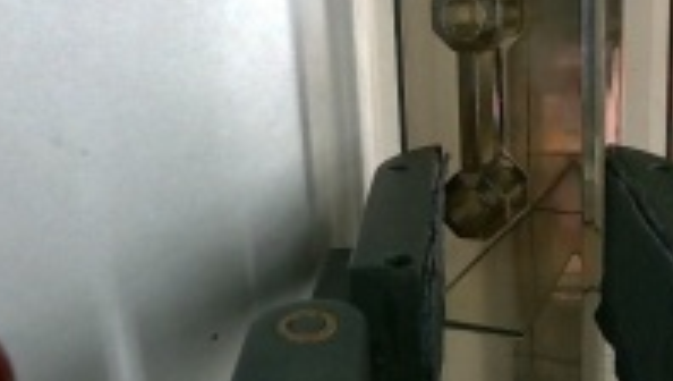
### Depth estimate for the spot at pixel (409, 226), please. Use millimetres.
Somewhere near 78 millimetres.

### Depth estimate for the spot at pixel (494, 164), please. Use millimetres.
Somewhere near 94 millimetres.

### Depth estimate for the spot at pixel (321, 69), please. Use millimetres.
Somewhere near 103 millimetres.

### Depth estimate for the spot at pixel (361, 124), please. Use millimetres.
Somewhere near 95 millimetres.

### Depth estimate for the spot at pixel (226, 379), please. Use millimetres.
Somewhere near 92 millimetres.

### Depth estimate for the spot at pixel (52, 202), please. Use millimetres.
Somewhere near 71 millimetres.

